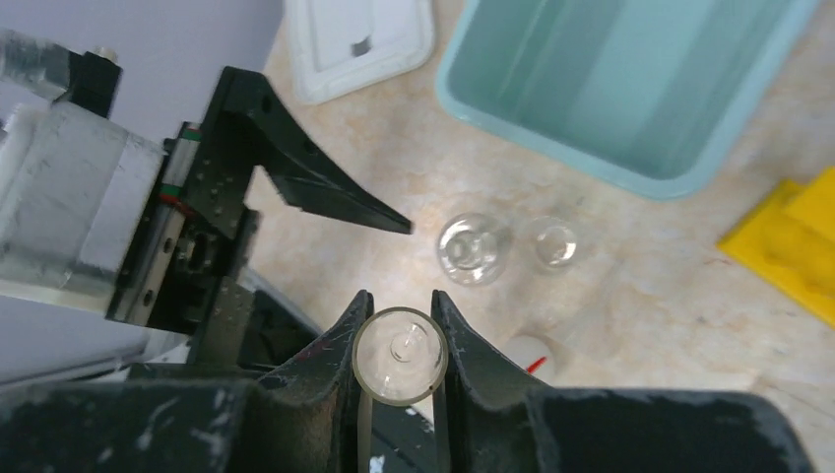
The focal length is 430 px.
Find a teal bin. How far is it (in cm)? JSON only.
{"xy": [618, 84], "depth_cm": 41.5}
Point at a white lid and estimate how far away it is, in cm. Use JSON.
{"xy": [360, 39], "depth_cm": 55.5}
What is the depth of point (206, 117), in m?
0.164
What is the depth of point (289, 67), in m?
0.617
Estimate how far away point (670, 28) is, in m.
0.394
